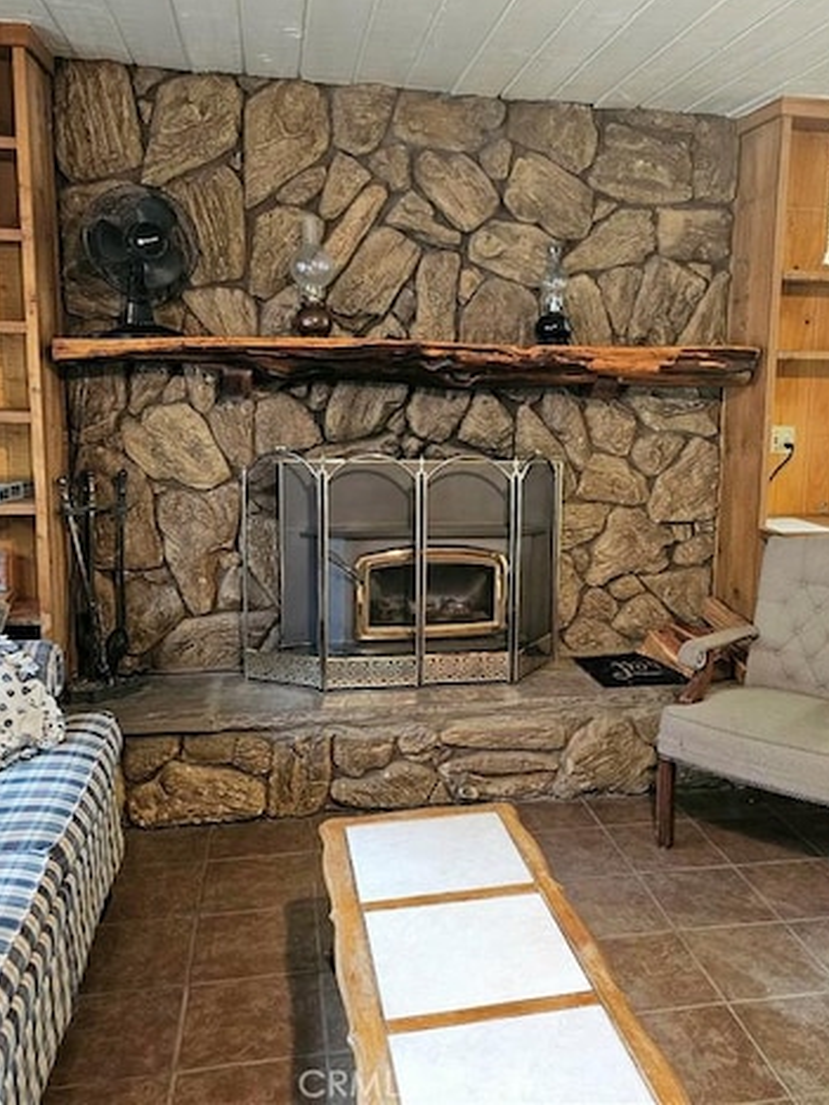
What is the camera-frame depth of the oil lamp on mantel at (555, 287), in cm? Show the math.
Opposite edges: (553, 241), (552, 345)
True size across the line of sight ≈ 37.0 cm
Apparent size = √((553 − 552)² + (345 − 241)²) = 104 px
Focal length ≈ 950 px
Distance = focal length × true size ÷ apparent size = 950 × 37.0 ÷ 104 = 338.0 cm
